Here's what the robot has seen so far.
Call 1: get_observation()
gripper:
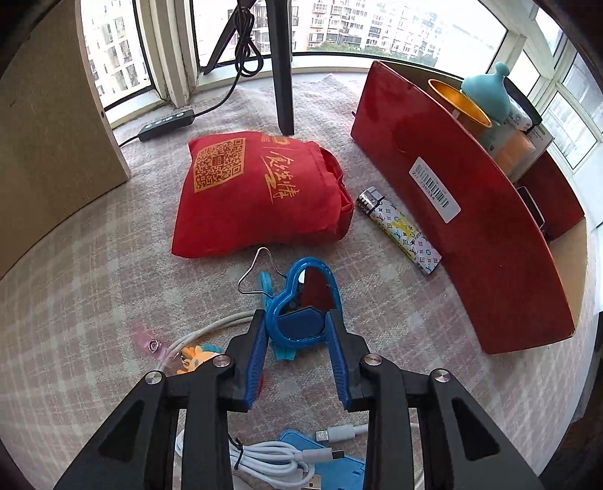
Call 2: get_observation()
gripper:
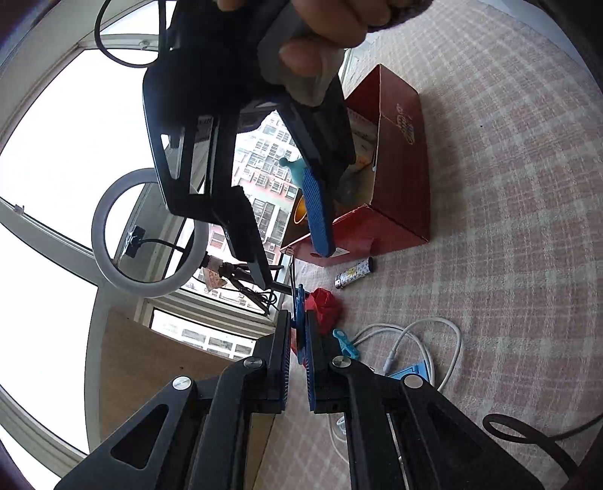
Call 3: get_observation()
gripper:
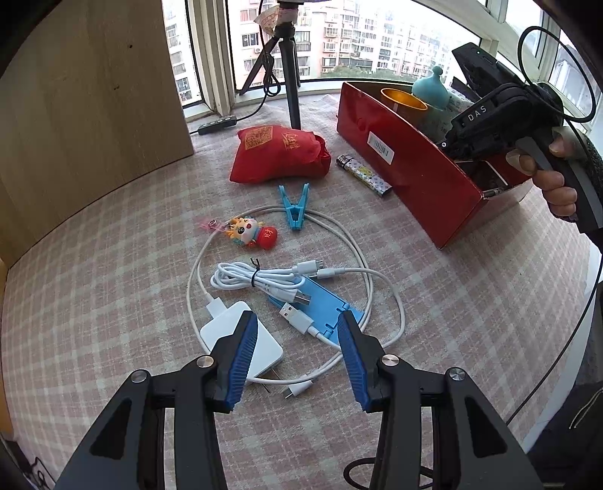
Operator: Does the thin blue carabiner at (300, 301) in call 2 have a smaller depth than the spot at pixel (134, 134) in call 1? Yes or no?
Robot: yes
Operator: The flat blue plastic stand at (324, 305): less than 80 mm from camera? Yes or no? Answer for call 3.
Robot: no
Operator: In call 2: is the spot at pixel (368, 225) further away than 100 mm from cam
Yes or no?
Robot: yes
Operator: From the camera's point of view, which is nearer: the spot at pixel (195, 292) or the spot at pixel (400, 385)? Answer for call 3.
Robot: spot at pixel (400, 385)
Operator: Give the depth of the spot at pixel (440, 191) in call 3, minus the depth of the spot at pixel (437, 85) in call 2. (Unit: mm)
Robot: -55
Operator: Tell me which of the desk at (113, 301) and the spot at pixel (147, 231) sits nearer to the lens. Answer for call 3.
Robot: desk at (113, 301)
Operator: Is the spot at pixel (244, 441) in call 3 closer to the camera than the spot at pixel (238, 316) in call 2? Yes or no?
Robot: yes
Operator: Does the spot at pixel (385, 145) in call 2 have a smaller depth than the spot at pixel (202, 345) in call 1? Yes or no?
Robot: no
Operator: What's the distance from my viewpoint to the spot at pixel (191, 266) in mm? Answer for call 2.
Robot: 412
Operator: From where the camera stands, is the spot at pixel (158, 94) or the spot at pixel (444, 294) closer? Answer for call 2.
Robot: spot at pixel (158, 94)
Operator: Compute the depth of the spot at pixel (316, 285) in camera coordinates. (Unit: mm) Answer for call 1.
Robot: 123
